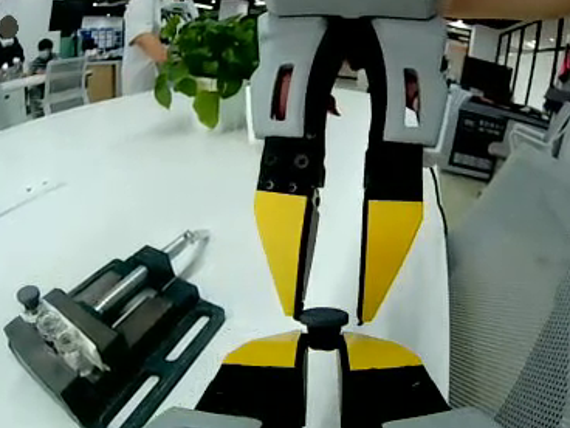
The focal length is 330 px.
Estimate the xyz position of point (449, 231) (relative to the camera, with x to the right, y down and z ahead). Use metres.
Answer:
(0.224, 0.027, 0.407)

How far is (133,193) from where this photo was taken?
44.0 centimetres

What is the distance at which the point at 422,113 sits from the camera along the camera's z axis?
11.2cm

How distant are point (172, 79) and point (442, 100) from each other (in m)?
0.686

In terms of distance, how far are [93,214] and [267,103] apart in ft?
1.160

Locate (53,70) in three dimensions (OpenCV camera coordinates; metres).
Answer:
(-2.061, -1.182, 2.125)

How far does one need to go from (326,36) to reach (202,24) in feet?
2.115

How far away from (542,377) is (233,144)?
0.646 metres

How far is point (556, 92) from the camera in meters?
1.861

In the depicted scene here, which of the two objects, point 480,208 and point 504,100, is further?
point 504,100

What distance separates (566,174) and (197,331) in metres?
0.364

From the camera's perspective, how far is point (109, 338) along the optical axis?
0.172 meters

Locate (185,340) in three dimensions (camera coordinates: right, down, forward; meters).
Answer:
(-0.077, 0.096, 0.229)

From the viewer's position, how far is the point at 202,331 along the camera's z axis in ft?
0.778

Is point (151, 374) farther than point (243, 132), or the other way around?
point (243, 132)

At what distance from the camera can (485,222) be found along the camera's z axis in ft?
1.066

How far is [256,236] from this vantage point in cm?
37.2

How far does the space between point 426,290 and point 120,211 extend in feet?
1.236

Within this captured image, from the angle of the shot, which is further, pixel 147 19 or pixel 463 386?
pixel 147 19

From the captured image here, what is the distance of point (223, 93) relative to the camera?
2.228 feet

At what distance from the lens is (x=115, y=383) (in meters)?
0.173

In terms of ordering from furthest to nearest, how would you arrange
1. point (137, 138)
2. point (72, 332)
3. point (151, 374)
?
point (137, 138) > point (151, 374) > point (72, 332)

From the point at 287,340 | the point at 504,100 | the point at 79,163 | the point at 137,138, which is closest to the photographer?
the point at 287,340
